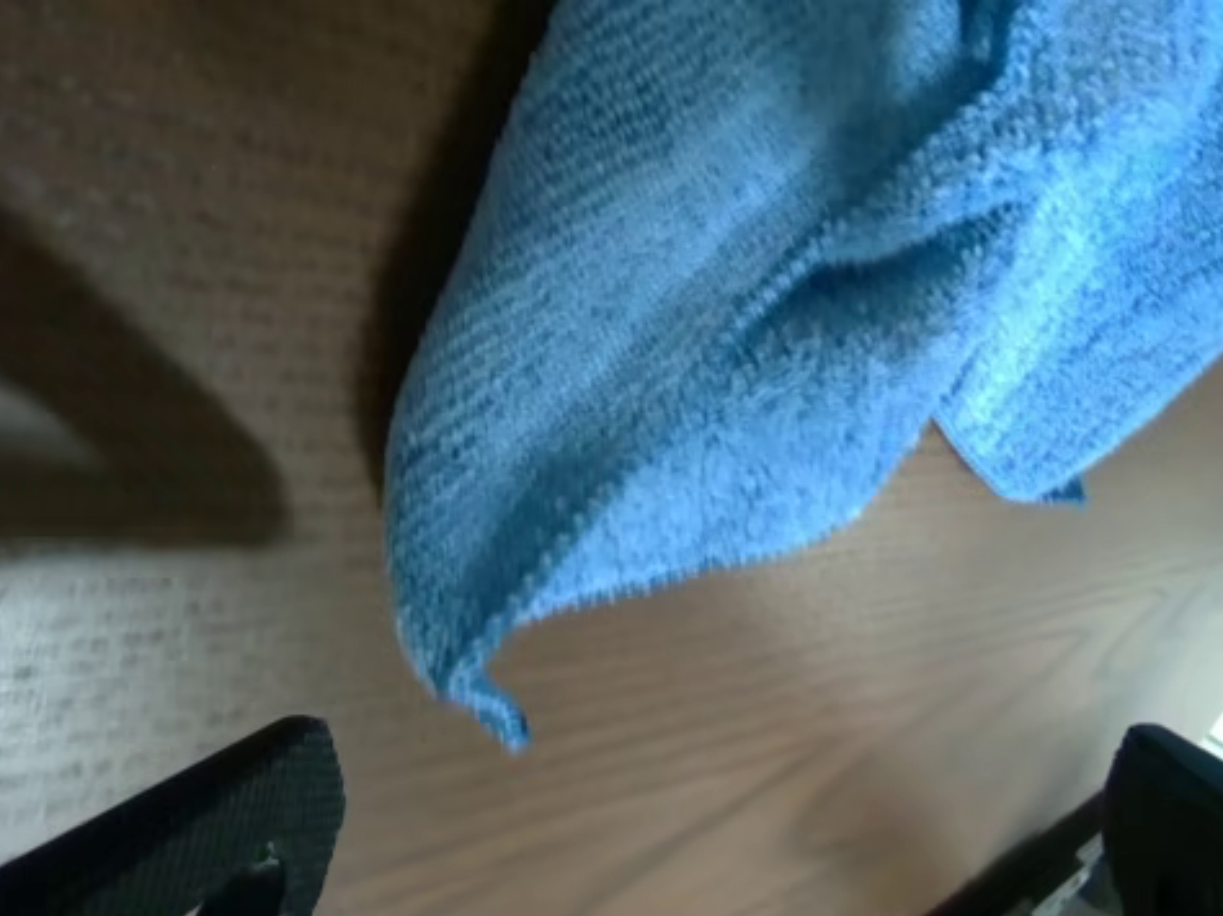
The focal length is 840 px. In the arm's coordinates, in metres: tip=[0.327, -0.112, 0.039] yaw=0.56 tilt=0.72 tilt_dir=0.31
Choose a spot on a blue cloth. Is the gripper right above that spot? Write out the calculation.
Blue cloth: pixel (865, 218)
Spot straight below the gripper: (477, 525)
Offset right in the image ≈ 0.057 m
Offset up in the image ≈ 0.042 m
Image right, in the arm's axes = (cos(yaw), sin(yaw)) = (cos(0.56), sin(0.56)) = (0.847, 0.531)
Image up, in the arm's axes = (-sin(yaw), cos(yaw)) = (-0.531, 0.847)
Move = offset right × image right + offset up × image up = 0.057 × (0.847, 0.531) + 0.042 × (-0.531, 0.847) = (0.026, 0.066) m
Goal = tip + move = (0.327, -0.112) + (0.026, 0.066) = (0.353, -0.046) m
Length of the move = √(0.026² + 0.066²) = 0.071 m
Lined up (within 0.02 m)? 0.071 ≥ 0.02, so no
